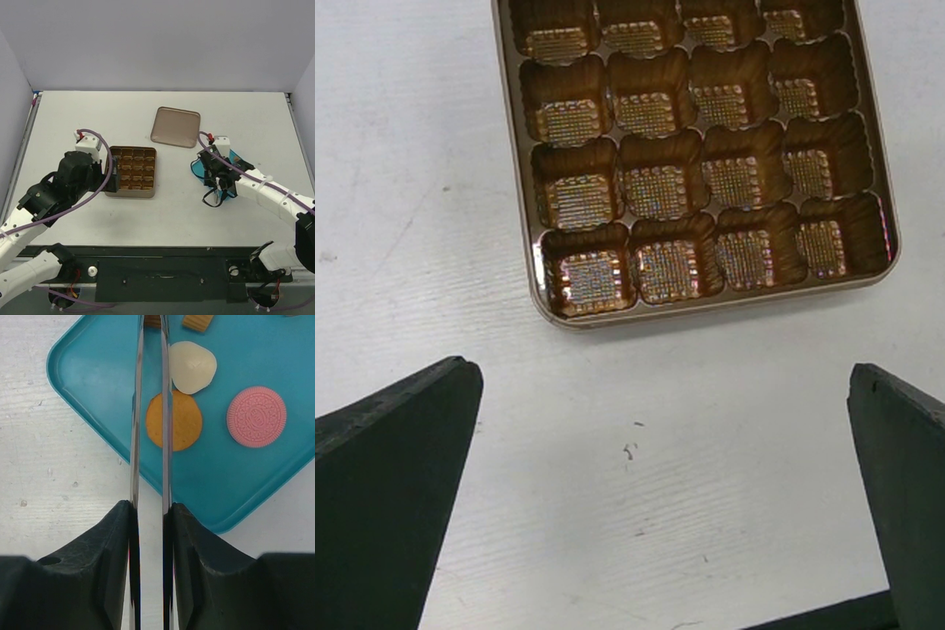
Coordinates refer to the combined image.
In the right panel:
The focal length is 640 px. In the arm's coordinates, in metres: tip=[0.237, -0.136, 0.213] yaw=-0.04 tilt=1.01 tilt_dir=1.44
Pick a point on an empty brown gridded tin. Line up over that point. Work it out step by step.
Empty brown gridded tin: pixel (694, 135)
Going straight down, the gripper lands at: (622, 377)
Offset right in the picture: about 0.036 m
Offset up in the picture: about 0.130 m
Picture right, in the arm's axes = (cos(yaw), sin(yaw)) = (cos(-0.04), sin(-0.04)) = (0.999, -0.040)
Picture up, in the arm's axes = (-sin(yaw), cos(yaw)) = (0.040, 0.999)
Move = offset right * picture right + offset up * picture up = 0.036 * (0.999, -0.040) + 0.130 * (0.040, 0.999) = (0.041, 0.128) m
Target = tip + move = (0.237, -0.136) + (0.041, 0.128) = (0.278, -0.008) m
Distance to move = sqrt(0.041^2 + 0.128^2) = 0.134 m
Lined up already (within 0.02 m)? 0.134 >= 0.02, so no
